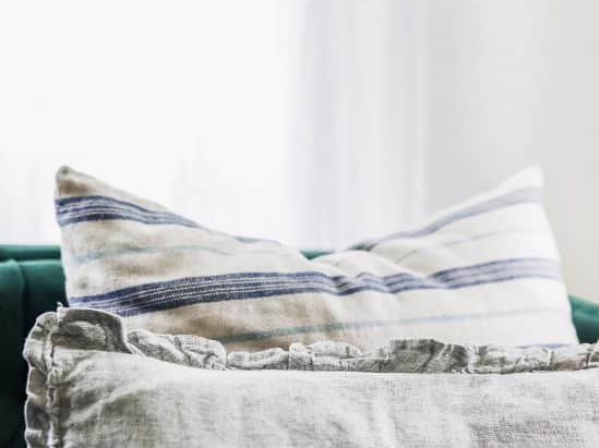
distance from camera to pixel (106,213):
1.62 meters
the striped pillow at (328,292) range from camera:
1.63 meters
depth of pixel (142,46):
2.07 meters
